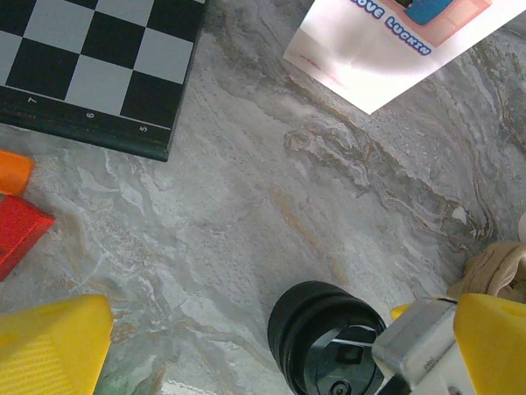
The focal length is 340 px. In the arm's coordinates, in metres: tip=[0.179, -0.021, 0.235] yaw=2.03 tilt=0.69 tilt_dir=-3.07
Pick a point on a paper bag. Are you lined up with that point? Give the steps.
Paper bag: pixel (387, 27)
Going straight down, the gripper lands at: (206, 269)
Error right in the picture ≈ 0.121 m
Error up in the picture ≈ 0.188 m
Picture right, in the arm's axes = (cos(yaw), sin(yaw)) = (cos(2.03), sin(2.03)) = (-0.443, 0.896)
Picture up, in the arm's axes = (-sin(yaw), cos(yaw)) = (-0.896, -0.443)
Move = error right · picture right + error up · picture up = 0.121 · (-0.443, 0.896) + 0.188 · (-0.896, -0.443) = (-0.222, 0.025) m
New position = tip + move = (0.179, -0.021) + (-0.222, 0.025) = (-0.043, 0.004) m
Distance to move = √((-0.222)² + 0.025²) = 0.223 m
Lined up (within 0.02 m)? 0.223 ≥ 0.02, so no
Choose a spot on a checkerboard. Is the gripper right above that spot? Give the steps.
Checkerboard: pixel (89, 53)
Going straight down, the gripper lands at: (206, 269)
Error right in the picture ≈ -0.102 m
Error up in the picture ≈ 0.168 m
Picture right, in the arm's axes = (cos(yaw), sin(yaw)) = (cos(2.03), sin(2.03)) = (-0.443, 0.896)
Picture up, in the arm's axes = (-sin(yaw), cos(yaw)) = (-0.896, -0.443)
Move = error right · picture right + error up · picture up = -0.102 · (-0.443, 0.896) + 0.168 · (-0.896, -0.443) = (-0.105, -0.166) m
New position = tip + move = (0.179, -0.021) + (-0.105, -0.166) = (0.074, -0.187) m
Distance to move = √((-0.105)² + (-0.166)²) = 0.196 m
Lined up (within 0.02 m)? 0.196 ≥ 0.02, so no
